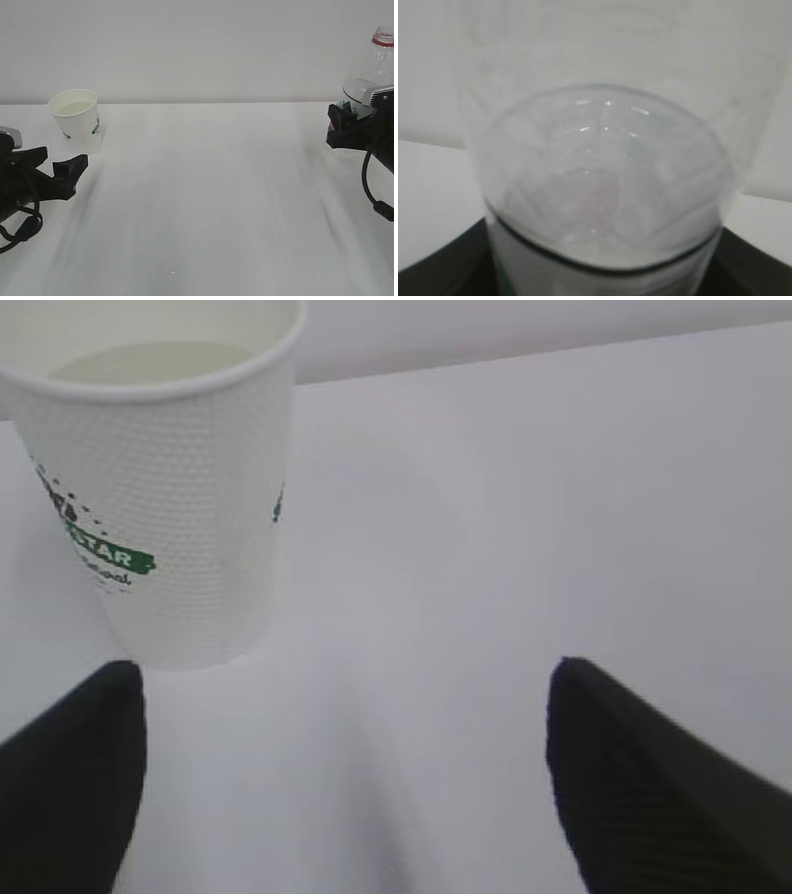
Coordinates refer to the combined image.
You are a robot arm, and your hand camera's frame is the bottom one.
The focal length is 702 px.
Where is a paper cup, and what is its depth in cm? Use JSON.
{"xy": [153, 448], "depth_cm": 16.9}
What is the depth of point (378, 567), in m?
0.280
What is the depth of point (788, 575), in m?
0.281
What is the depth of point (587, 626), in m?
0.259
